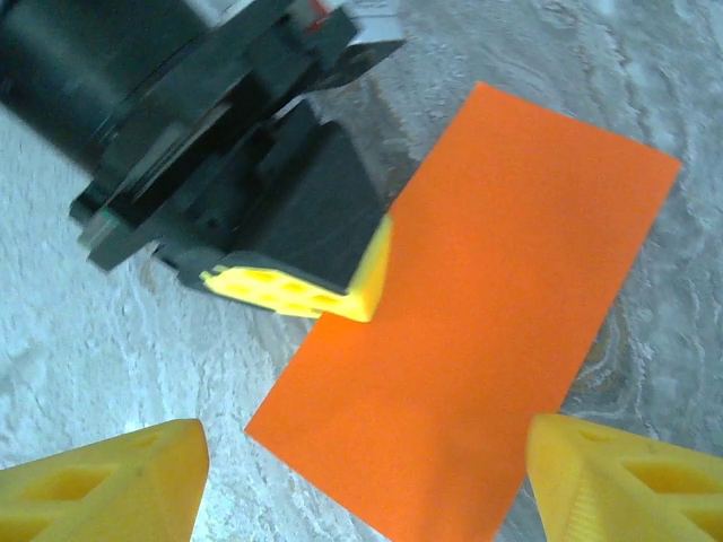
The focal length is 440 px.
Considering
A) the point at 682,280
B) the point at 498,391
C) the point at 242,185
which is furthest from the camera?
the point at 682,280

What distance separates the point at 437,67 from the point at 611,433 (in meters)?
0.207

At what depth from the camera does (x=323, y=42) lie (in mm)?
113

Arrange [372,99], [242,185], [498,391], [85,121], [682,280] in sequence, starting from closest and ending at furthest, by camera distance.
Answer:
[85,121], [242,185], [498,391], [682,280], [372,99]

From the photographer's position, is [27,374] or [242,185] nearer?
[242,185]

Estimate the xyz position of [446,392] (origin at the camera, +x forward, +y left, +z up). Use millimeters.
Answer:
(158, -30, -43)

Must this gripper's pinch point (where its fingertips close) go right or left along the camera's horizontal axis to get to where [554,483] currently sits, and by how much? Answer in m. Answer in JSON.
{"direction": "right", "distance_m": 0.035}

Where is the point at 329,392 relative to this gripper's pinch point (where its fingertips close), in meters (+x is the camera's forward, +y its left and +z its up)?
(0.070, 0.014, -0.009)

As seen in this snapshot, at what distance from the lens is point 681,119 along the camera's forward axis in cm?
21.0

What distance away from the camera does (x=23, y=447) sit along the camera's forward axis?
186mm

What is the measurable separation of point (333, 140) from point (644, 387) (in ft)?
0.496

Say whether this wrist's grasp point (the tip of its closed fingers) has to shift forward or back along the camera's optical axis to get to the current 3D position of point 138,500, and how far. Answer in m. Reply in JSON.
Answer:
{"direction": "back", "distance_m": 0.025}

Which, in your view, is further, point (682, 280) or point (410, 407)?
point (682, 280)

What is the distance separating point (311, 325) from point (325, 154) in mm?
83

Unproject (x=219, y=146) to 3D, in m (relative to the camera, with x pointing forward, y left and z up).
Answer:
(0.119, 0.039, 0.034)

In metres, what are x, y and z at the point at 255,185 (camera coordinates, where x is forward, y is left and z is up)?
(0.129, 0.031, 0.025)

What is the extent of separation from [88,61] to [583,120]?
0.207m

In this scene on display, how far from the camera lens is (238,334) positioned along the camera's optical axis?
0.637 feet

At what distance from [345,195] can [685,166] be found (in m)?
0.168

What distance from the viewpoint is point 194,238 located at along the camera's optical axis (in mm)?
113

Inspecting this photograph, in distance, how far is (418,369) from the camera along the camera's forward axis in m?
0.162

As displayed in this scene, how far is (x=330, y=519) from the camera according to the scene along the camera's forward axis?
0.166 meters

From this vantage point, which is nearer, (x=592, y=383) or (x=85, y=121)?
(x=85, y=121)

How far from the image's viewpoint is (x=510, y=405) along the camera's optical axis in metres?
0.155

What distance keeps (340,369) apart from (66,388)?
0.127 meters

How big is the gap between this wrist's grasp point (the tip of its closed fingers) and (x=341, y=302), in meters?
0.061

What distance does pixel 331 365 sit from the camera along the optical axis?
0.167m
